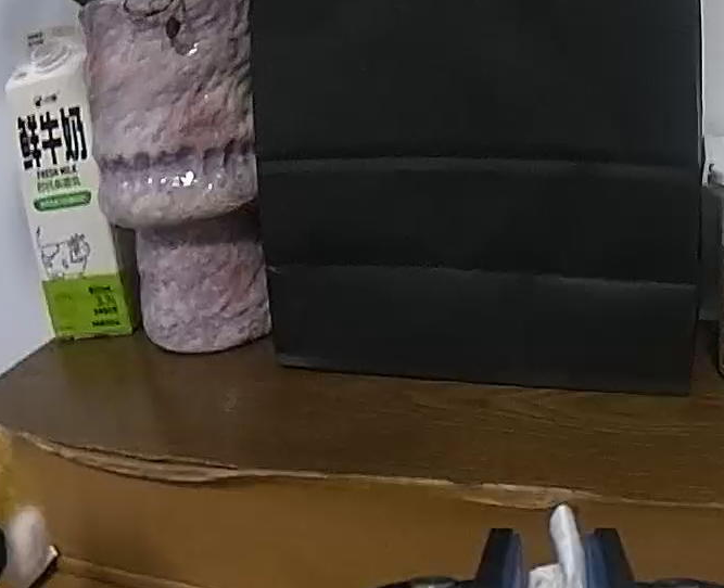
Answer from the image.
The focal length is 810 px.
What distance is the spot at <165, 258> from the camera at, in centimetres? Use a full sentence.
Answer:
The depth of the spot at <165, 258> is 53.2 centimeters.
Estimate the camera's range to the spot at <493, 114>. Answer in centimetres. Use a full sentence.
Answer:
The spot at <493, 114> is at a depth of 41.0 centimeters.
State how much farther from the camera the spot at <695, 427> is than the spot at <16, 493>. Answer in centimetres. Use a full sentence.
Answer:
Along the optical axis, the spot at <695, 427> is offset behind the spot at <16, 493> by 17.7 centimeters.
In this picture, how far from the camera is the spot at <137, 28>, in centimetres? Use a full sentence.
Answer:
In camera coordinates, the spot at <137, 28> has a depth of 46.6 centimeters.
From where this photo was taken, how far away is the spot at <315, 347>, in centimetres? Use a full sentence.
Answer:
The spot at <315, 347> has a depth from the camera of 50.0 centimeters.
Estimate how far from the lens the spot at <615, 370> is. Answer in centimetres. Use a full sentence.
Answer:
Looking through the camera, the spot at <615, 370> is about 42.1 centimeters away.
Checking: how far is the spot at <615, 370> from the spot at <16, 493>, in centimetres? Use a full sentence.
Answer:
The actual distance between the spot at <615, 370> and the spot at <16, 493> is close to 31.9 centimeters.
